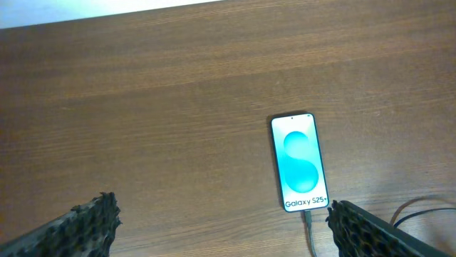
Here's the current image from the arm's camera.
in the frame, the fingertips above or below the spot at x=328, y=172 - Below.
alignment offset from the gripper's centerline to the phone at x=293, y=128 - Right 11.2 cm / down 10.0 cm.
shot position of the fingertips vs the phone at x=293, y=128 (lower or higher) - Lower.
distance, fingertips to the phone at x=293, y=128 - 32.2 cm.
